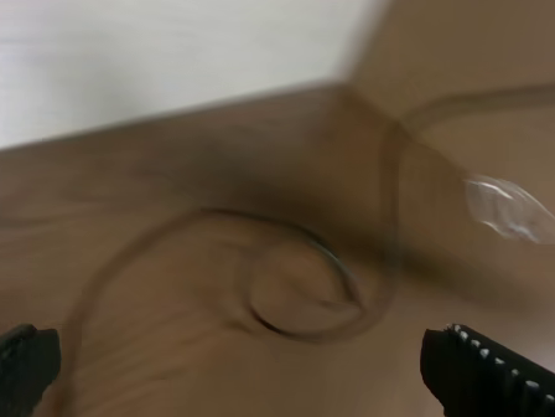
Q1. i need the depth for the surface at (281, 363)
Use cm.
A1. 42.2 cm.

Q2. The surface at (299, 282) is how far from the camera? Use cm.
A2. 51.4 cm.

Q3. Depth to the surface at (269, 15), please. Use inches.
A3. 27.7 in.

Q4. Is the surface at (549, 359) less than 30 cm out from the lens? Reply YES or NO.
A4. NO.

